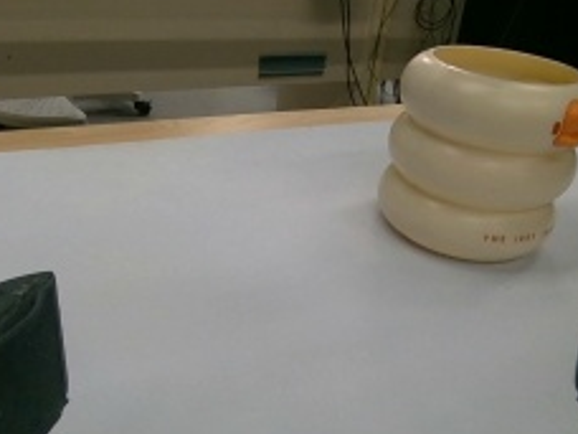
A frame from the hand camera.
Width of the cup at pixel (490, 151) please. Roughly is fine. 96 mm
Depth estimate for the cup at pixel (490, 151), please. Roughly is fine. 277 mm
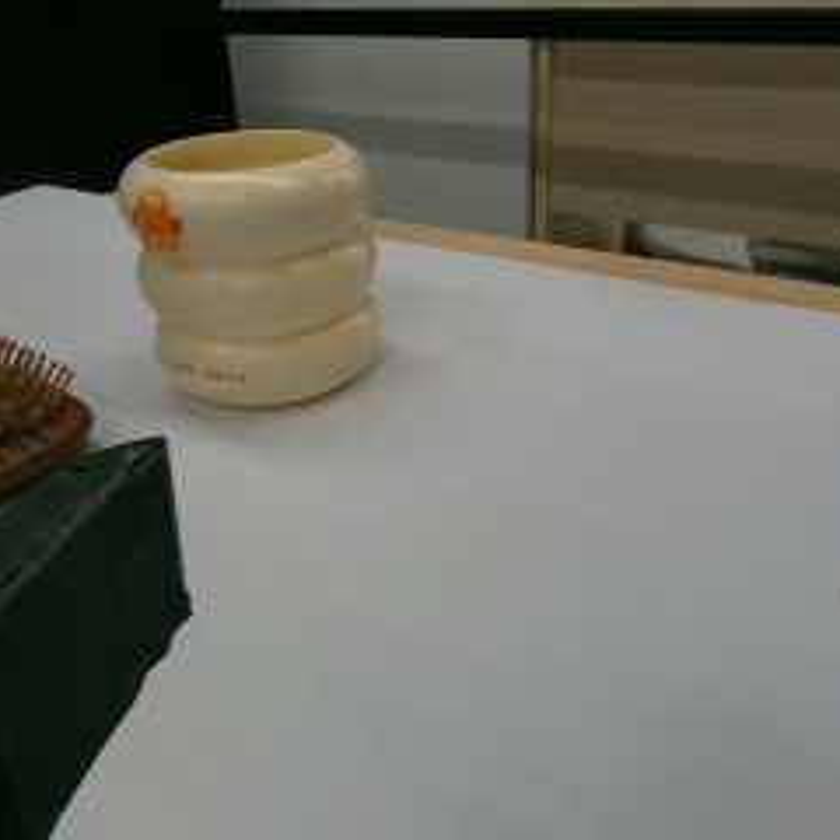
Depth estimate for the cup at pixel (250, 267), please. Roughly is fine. 297 mm
